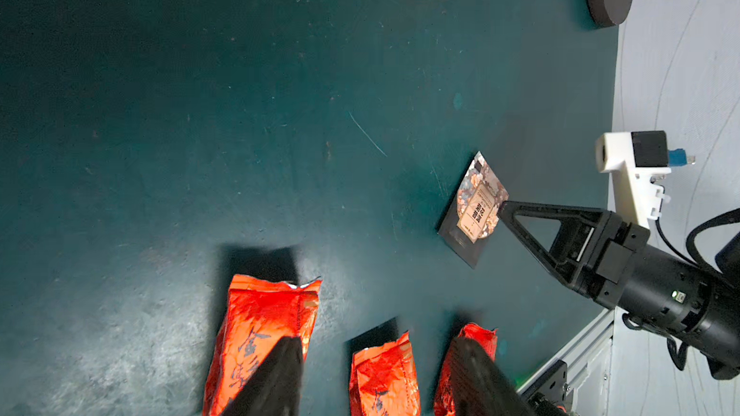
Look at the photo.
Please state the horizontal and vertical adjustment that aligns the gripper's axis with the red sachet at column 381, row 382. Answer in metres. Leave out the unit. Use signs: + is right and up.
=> 0.003, -0.156
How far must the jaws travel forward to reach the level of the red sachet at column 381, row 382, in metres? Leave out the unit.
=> 0.090
